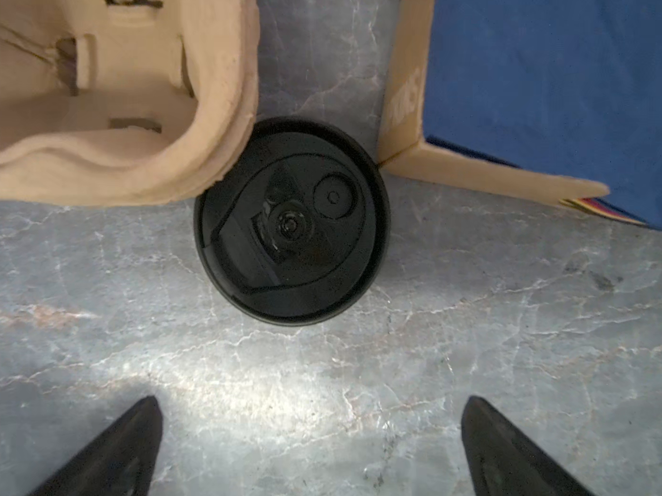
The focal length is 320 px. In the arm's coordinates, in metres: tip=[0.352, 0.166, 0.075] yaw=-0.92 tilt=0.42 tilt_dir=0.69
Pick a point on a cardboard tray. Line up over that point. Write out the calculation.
Cardboard tray: pixel (406, 83)
Going straight down, the gripper lands at: (308, 337)
Error right in the picture ~ 0.033 m
Error up in the picture ~ 0.096 m
Picture right, in the arm's axes = (cos(yaw), sin(yaw)) = (cos(-0.92), sin(-0.92)) = (0.606, -0.796)
Picture up, in the arm's axes = (-sin(yaw), cos(yaw)) = (0.796, 0.606)
Move = error right * picture right + error up * picture up = 0.033 * (0.606, -0.796) + 0.096 * (0.796, 0.606) = (0.096, 0.032) m
Goal = tip + move = (0.352, 0.166) + (0.096, 0.032) = (0.448, 0.198) m
Distance to move = sqrt(0.096**2 + 0.032**2) = 0.101 m
Already lined up (within 0.02 m)? 0.101 >= 0.02, so no
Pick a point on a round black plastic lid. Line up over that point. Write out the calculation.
Round black plastic lid: pixel (291, 221)
Going straight down, the gripper lands at: (308, 337)
Error right in the picture ~ -0.007 m
Error up in the picture ~ 0.054 m
Picture right, in the arm's axes = (cos(yaw), sin(yaw)) = (cos(-0.92), sin(-0.92)) = (0.606, -0.796)
Picture up, in the arm's axes = (-sin(yaw), cos(yaw)) = (0.796, 0.606)
Move = error right * picture right + error up * picture up = -0.007 * (0.606, -0.796) + 0.054 * (0.796, 0.606) = (0.039, 0.038) m
Goal = tip + move = (0.352, 0.166) + (0.039, 0.038) = (0.391, 0.204) m
Distance to move = sqrt(0.039**2 + 0.038**2) = 0.054 m
Already lined up (within 0.02 m)? 0.054 >= 0.02, so no
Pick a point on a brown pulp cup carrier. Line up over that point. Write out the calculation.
Brown pulp cup carrier: pixel (56, 83)
Going straight down, the gripper lands at: (308, 337)
Error right in the picture ~ -0.096 m
Error up in the picture ~ 0.103 m
Picture right, in the arm's axes = (cos(yaw), sin(yaw)) = (cos(-0.92), sin(-0.92)) = (0.606, -0.796)
Picture up, in the arm's axes = (-sin(yaw), cos(yaw)) = (0.796, 0.606)
Move = error right * picture right + error up * picture up = -0.096 * (0.606, -0.796) + 0.103 * (0.796, 0.606) = (0.024, 0.139) m
Goal = tip + move = (0.352, 0.166) + (0.024, 0.139) = (0.376, 0.305) m
Distance to move = sqrt(0.024**2 + 0.139**2) = 0.141 m
Already lined up (within 0.02 m)? 0.141 >= 0.02, so no
